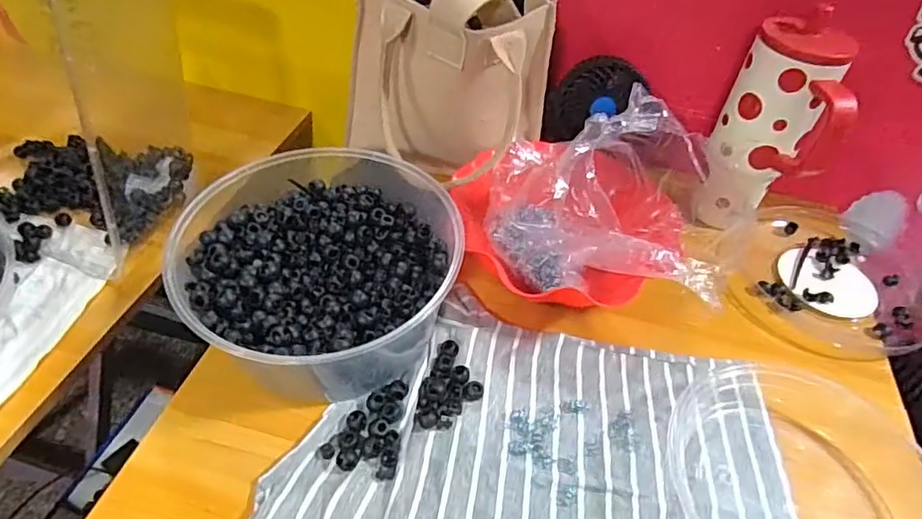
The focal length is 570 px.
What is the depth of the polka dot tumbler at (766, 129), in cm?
57.1
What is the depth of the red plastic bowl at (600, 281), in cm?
58.1
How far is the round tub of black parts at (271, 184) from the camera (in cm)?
48.4
